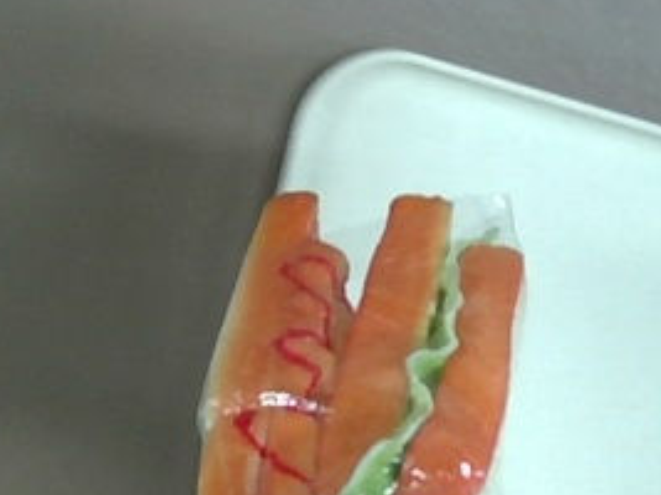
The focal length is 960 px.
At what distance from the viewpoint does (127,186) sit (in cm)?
35.5

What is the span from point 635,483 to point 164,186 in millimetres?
220

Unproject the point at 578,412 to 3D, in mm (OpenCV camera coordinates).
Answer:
(98, 65, 371)

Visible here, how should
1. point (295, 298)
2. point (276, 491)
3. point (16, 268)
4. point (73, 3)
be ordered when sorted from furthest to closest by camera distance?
point (16, 268), point (73, 3), point (295, 298), point (276, 491)

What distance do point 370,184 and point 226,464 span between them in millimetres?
222

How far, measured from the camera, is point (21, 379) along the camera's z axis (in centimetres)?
37.4

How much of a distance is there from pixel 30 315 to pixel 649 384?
0.239 m

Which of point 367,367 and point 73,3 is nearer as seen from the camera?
point 367,367

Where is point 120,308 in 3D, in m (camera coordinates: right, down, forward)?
(-0.078, 0.023, 0.366)

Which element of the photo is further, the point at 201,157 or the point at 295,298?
the point at 201,157

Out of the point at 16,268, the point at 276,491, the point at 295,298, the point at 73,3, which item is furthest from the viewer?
the point at 16,268

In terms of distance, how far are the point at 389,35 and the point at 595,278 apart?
118 mm

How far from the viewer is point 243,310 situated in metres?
0.158

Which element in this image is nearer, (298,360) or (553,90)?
(298,360)

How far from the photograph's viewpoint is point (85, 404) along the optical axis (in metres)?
0.376

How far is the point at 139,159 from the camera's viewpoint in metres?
0.353

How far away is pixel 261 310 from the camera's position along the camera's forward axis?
15.7 centimetres

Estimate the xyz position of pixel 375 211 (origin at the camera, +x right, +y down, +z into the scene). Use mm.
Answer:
(17, -13, 353)

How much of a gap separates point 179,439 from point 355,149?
0.134 m

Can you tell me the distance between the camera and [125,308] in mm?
366

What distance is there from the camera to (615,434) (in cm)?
37.3

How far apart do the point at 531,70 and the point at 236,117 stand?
106 mm

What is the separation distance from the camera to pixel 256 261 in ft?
0.548
